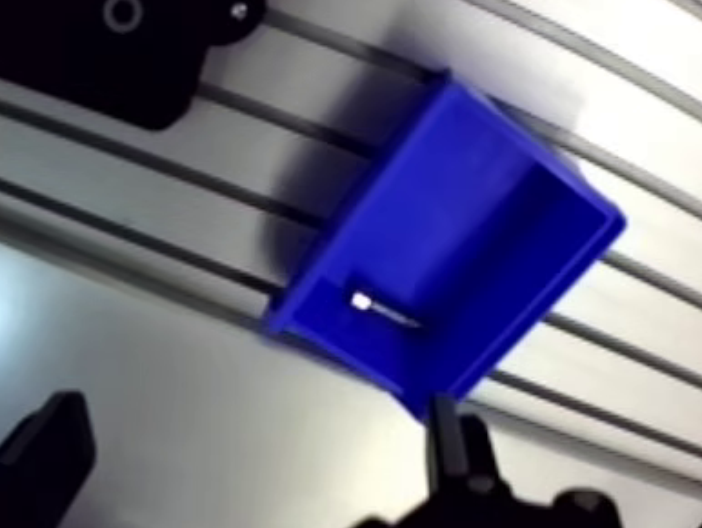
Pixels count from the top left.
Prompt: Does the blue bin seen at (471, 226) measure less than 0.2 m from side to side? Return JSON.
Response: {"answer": true}

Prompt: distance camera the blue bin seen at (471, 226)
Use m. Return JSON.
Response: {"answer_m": 0.380}

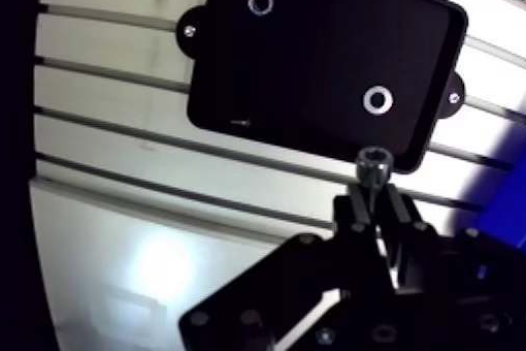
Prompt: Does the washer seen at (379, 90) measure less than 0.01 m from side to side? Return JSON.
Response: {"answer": false}

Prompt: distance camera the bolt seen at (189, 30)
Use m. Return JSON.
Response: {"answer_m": 0.288}

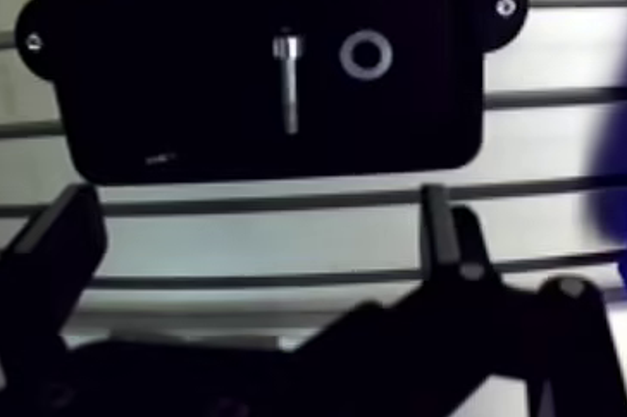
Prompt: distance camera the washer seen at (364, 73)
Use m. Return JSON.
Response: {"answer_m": 0.301}

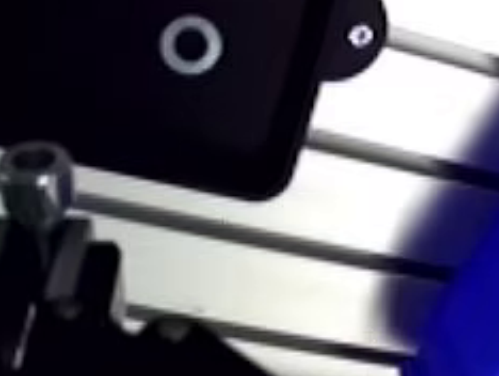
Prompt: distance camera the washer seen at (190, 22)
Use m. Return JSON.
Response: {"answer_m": 0.310}

